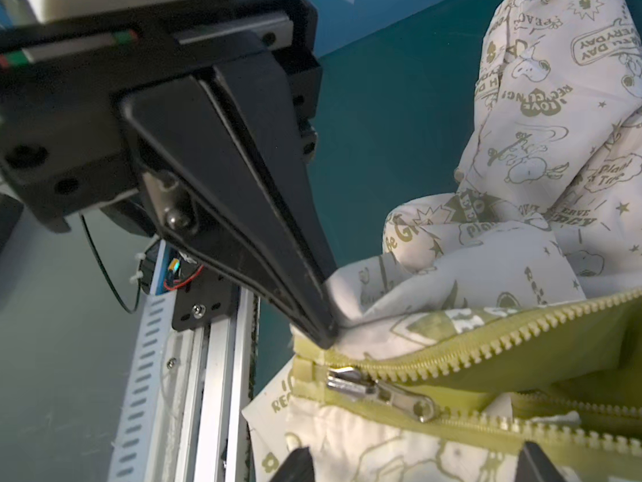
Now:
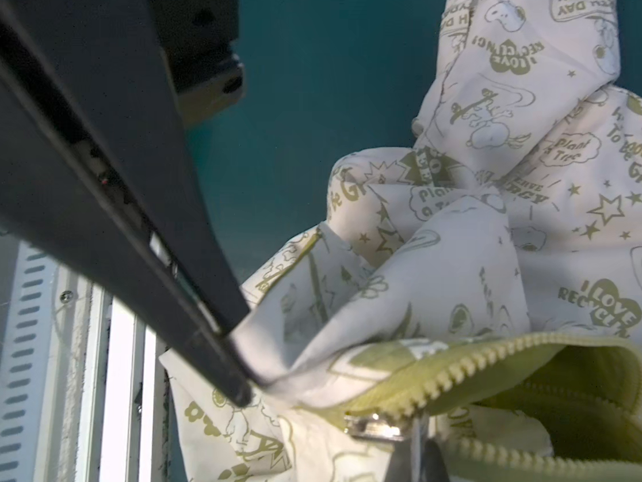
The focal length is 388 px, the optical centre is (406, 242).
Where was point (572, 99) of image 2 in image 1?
[606, 125]
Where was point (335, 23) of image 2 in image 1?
[385, 111]
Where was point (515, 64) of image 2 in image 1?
[546, 107]
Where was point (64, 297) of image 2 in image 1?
[170, 363]
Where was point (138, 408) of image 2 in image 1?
[224, 463]
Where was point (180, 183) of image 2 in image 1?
moved
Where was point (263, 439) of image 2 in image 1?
out of view
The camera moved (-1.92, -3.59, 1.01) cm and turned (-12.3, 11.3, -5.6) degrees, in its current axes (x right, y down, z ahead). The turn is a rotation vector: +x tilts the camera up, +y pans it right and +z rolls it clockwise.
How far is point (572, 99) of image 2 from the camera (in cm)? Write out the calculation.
Same point in image 1: (606, 125)
Lens distortion: small, but non-square pixels can throw off triangulation
Depth ≈ 29.5 cm
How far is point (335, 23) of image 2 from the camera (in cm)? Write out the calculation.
Same point in image 1: (385, 111)
Lens distortion: small, but non-square pixels can throw off triangulation
Depth ≈ 40.0 cm
